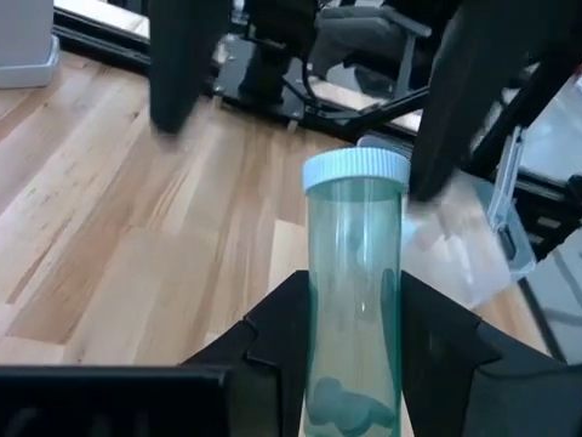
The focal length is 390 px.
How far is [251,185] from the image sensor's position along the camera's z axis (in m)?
0.454

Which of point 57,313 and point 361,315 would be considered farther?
point 57,313

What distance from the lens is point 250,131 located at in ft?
1.740

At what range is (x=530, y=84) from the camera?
51.8cm

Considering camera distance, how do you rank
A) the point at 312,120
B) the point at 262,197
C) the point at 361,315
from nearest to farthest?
the point at 361,315, the point at 262,197, the point at 312,120

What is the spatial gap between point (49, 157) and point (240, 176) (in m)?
0.188

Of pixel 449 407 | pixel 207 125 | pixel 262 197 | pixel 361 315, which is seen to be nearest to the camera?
pixel 449 407

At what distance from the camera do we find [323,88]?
1.975ft

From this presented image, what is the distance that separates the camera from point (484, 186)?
59.9 centimetres

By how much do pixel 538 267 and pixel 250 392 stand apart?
242.8 cm

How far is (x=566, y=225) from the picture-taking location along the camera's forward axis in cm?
67.1

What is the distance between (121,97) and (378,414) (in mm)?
507

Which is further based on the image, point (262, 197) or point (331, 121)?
point (331, 121)

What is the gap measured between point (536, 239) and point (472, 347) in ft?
2.493

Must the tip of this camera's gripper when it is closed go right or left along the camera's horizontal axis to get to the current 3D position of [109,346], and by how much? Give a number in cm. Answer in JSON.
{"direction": "left", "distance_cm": 14.5}

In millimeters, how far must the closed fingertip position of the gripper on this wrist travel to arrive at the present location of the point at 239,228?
300

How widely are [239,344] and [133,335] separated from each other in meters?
0.262

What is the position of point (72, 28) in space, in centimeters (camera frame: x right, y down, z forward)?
(-29.4, -25.6, 54.7)

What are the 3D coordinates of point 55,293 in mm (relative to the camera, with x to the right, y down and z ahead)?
(-174, 55, 300)

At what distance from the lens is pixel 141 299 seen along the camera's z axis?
0.317m

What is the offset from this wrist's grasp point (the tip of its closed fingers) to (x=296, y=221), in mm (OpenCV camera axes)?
(-11, -17, 325)

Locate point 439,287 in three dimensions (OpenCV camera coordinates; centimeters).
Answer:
(16.7, 7.7, 42.9)

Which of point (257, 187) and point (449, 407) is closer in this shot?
point (449, 407)

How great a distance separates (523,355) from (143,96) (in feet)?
1.759

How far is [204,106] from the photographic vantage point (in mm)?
540

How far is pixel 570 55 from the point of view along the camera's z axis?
0.477m

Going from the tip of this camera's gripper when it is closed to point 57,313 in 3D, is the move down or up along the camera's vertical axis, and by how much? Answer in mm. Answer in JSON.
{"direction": "down", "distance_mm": 48}
